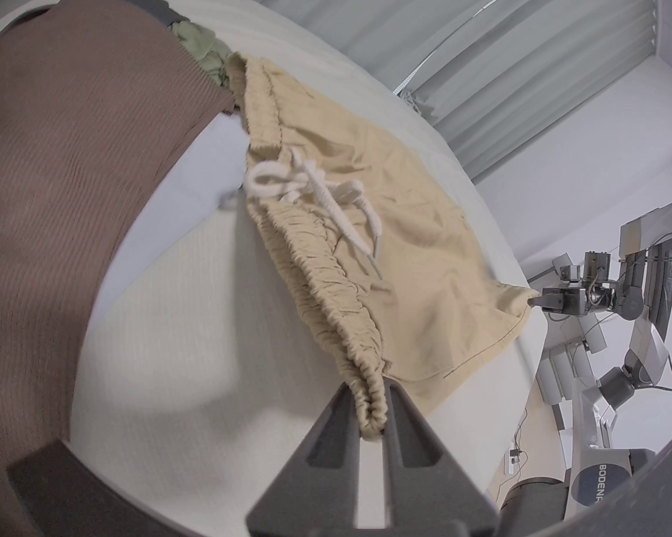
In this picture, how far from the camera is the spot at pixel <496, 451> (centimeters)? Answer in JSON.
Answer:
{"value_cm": 18.3}
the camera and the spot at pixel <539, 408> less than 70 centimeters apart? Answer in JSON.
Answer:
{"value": false}
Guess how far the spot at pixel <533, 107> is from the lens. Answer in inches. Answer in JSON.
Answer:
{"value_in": 42.8}
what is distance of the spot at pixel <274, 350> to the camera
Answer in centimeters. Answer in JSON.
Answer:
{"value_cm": 12.3}
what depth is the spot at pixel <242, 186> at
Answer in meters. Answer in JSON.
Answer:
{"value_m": 0.160}
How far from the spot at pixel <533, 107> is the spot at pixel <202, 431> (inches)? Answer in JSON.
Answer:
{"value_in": 89.2}
